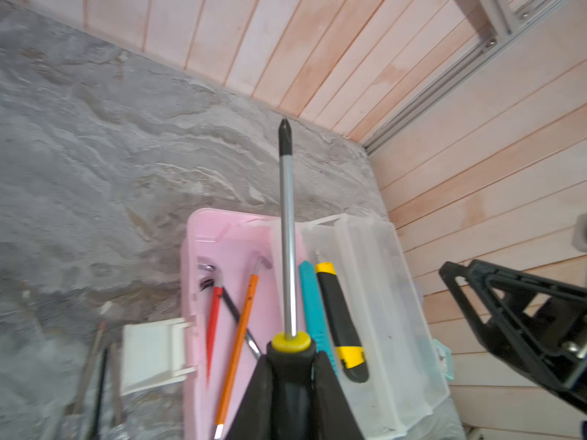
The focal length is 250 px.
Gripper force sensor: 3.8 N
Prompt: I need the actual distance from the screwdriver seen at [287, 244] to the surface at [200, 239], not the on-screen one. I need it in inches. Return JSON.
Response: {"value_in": 10.7}

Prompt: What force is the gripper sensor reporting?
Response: 3.8 N

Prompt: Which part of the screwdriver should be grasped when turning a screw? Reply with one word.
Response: Handle

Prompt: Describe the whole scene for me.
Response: An open pink and clear plastic box holding several slim tools sits on a grey, marble-patterned surface beside pale wood-panelled walls. A screwdriver with a black and yellow handle points up and away in front of the camera. A few more thin items lie on the surface to the left, and a black mechanical part juts in from the right.

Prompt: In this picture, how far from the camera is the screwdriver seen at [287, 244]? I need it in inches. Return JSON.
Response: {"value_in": 3.6}

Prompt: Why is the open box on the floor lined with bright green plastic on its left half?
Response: It's pink, not green.

